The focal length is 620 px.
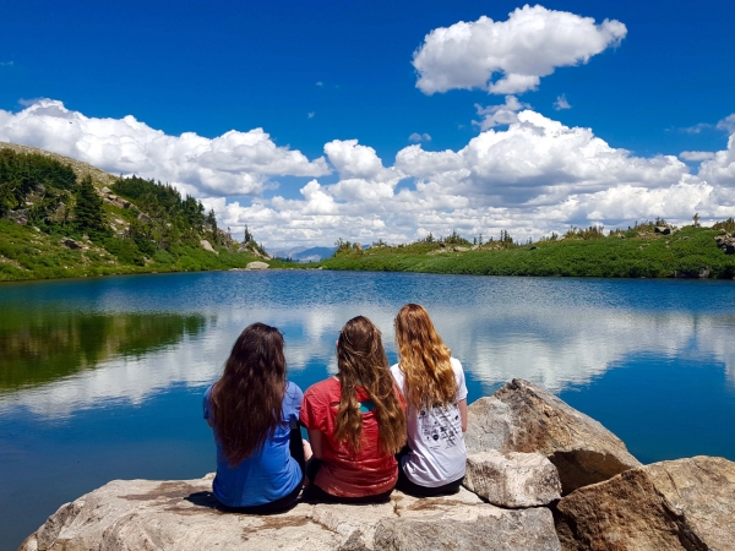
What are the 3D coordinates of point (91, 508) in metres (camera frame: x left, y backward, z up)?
(2.81, -6.58, -2.39)

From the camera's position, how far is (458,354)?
21.7 metres

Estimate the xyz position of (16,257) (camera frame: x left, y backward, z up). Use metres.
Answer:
(40.59, -75.44, 2.05)

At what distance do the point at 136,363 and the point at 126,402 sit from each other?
544 cm

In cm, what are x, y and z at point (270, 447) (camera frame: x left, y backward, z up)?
(89, -581, -160)

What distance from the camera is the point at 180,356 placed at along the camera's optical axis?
22.4 metres

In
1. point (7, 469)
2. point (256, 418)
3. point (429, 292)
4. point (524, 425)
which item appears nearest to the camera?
point (256, 418)

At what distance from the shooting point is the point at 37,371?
1994 cm

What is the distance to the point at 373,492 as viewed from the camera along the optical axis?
6004 millimetres

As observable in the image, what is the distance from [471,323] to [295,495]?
984 inches

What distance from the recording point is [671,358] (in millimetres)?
21041

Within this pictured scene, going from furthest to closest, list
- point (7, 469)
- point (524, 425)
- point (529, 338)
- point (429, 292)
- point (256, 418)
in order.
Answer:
point (429, 292)
point (529, 338)
point (7, 469)
point (524, 425)
point (256, 418)

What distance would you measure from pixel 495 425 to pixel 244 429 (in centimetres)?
480

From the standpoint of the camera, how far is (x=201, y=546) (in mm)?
5281

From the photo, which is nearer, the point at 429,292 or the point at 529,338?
the point at 529,338

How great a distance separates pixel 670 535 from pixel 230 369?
15.9ft

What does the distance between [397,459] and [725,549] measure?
3.43 metres

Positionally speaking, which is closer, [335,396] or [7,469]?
[335,396]

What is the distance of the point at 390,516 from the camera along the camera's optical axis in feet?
18.8

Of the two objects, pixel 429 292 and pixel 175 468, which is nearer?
pixel 175 468

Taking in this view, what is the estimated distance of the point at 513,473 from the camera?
641 centimetres

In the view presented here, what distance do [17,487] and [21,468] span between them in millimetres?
1021

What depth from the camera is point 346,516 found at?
573 centimetres
